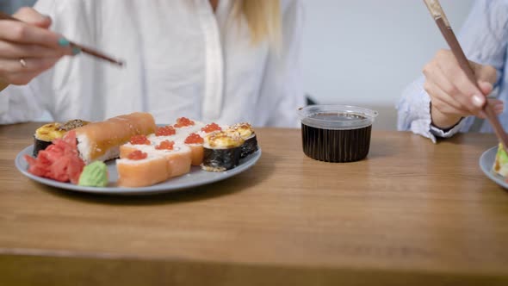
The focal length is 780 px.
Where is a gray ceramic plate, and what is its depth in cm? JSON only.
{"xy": [156, 189], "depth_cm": 67.6}
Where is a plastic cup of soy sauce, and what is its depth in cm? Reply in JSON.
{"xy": [336, 132], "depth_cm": 78.6}
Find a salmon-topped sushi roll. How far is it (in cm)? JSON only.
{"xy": [111, 135], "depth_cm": 76.0}
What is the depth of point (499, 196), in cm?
70.8
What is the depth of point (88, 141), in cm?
73.4
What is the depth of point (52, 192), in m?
0.703
